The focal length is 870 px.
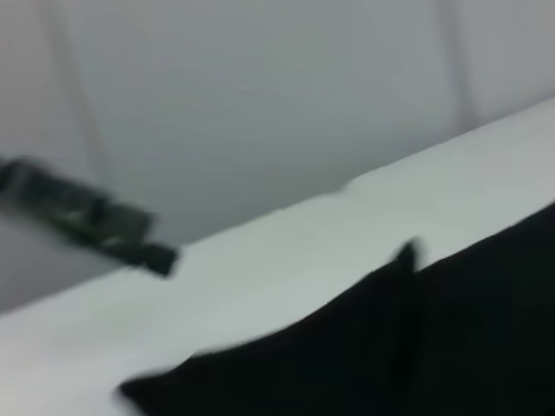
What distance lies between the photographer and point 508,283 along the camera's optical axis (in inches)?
22.12

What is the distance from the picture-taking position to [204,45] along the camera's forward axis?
2.682ft

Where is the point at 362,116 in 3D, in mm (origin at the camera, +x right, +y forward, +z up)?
(88, 911, 95)

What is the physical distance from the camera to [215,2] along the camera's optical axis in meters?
0.81

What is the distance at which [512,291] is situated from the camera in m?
0.55

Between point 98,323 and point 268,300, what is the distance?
139 mm

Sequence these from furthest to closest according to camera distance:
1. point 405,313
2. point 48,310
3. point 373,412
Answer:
point 48,310, point 405,313, point 373,412

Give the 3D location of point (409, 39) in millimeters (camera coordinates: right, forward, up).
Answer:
(137, 919, 175)

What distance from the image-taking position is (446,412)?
0.43 metres

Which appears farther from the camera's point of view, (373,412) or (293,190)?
(293,190)

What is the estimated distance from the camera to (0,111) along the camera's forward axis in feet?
2.44

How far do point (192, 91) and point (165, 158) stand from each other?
0.225 ft

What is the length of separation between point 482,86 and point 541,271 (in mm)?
444

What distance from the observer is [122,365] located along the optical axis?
1.915 ft

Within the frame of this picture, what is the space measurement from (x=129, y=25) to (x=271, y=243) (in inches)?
9.20

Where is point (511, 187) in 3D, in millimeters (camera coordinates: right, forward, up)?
(197, 746, 17)

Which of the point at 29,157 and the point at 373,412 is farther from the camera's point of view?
the point at 29,157

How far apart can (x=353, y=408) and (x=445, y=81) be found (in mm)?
570

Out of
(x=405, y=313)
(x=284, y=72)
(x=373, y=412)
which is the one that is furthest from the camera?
(x=284, y=72)

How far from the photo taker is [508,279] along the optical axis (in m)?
0.57

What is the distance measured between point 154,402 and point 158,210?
1.133ft

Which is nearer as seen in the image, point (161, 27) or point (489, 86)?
point (161, 27)

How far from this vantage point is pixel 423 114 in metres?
0.95
